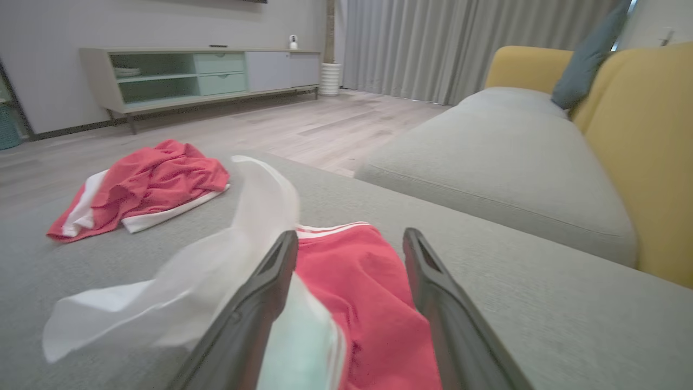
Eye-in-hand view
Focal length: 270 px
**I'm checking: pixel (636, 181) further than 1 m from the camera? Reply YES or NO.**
NO

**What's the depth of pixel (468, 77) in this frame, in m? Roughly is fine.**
about 3.1 m

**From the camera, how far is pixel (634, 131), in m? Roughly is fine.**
about 0.6 m

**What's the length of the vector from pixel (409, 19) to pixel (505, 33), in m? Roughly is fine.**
about 1.1 m

